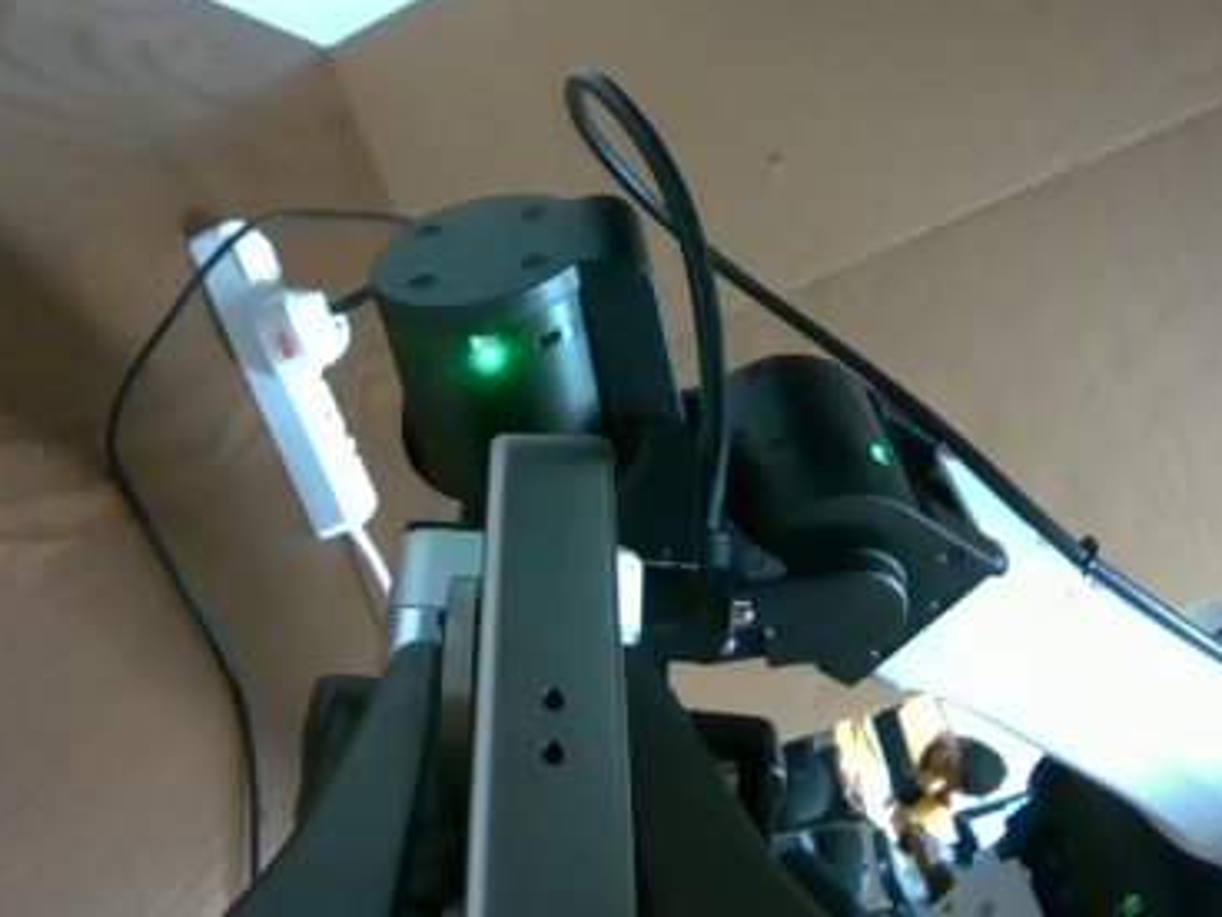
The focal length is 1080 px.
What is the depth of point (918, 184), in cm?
98.1
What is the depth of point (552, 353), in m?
0.26
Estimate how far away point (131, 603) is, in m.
0.49
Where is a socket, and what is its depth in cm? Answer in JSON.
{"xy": [300, 370], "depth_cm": 68.1}
